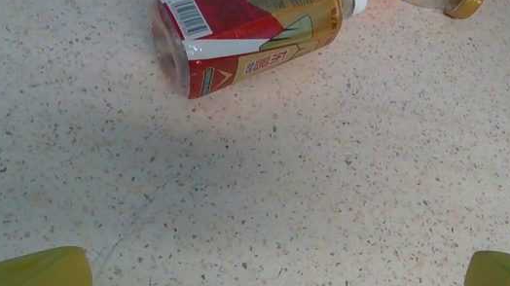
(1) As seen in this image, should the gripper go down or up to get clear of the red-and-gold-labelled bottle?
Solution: Down
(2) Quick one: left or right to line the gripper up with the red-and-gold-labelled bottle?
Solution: Left
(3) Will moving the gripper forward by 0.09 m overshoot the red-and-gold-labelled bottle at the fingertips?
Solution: Nope
